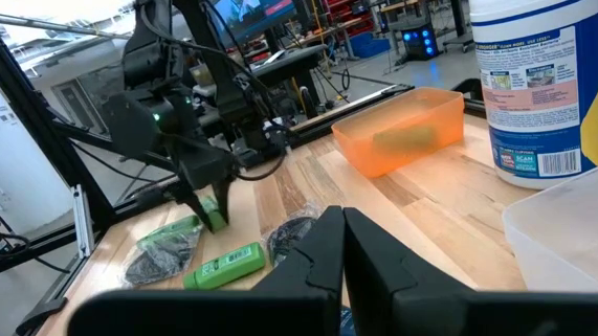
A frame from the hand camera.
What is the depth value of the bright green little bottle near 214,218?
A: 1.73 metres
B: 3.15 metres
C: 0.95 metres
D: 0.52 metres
D
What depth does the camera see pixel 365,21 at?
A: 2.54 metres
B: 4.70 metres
B
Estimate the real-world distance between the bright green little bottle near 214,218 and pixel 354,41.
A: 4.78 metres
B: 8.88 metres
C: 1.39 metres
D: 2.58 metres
A
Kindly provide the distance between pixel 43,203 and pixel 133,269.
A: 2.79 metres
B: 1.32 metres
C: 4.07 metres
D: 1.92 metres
C
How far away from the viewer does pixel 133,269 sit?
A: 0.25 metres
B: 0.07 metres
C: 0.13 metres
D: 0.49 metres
D
